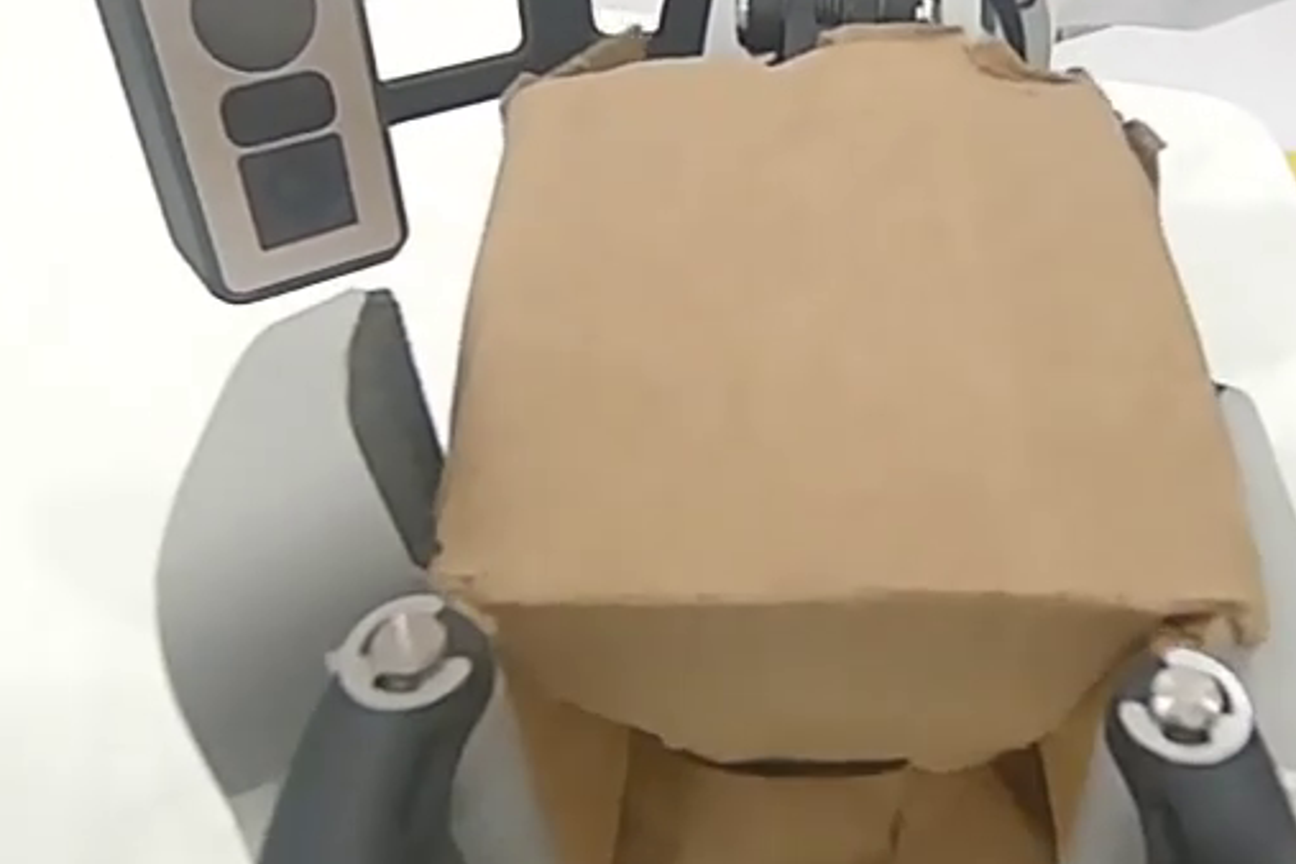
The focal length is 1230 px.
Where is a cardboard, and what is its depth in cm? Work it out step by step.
Pixel: (837, 456)
Edges: (441, 525), (1254, 545)
Apparent span = √((1254 - 441)² + (545 - 525)²) = 813 px
True span ≈ 6.9 cm
Distance = focal length × true span / apparent span = 1230 × 6.9 / 813 = 10.4 cm
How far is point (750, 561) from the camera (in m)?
0.102
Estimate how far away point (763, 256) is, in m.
0.123
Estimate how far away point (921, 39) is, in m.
0.145
